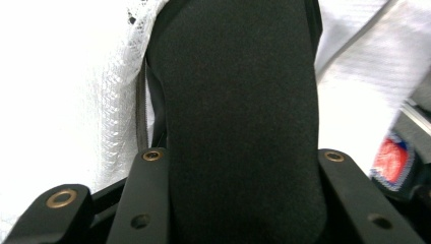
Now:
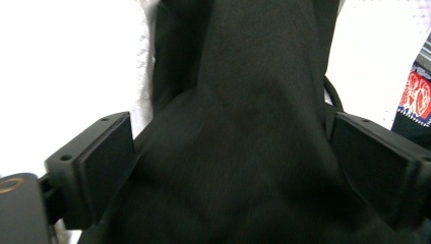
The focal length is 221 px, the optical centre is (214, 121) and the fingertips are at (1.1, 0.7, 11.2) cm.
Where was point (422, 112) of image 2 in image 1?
[392, 176]
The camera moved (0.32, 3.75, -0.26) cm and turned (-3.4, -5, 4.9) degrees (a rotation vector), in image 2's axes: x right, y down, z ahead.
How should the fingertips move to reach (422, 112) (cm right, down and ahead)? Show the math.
Same point in image 1: (392, 176)
Lens distortion: small
With the camera's turn undone = (392, 176) rotated by (3.4, 5, -4.9) degrees = (428, 149)
Shift in y = 149 − 112 = 37 px
Pixels from centre = 149 − 121 = 28 px
Depth = (focal length × move down − pixels from centre × move ahead) / shift = (221 × 3.75 − 28 × (-0.26)) / 37 = (828.75 − (-7.28)) / 37 = 836.03 / 37 = 22.6 cm
Right of the camera ≈ 21.5 cm
Down from the camera ≈ -1.0 cm
From the fingertips = (right, down, depth) − fingertips = (21.5, -1.0, 22.6) − (1.1, 0.7, 11.2) = (20.4, -1.7, 11.4) cm
If I closed now, would that point be between the fingertips? no
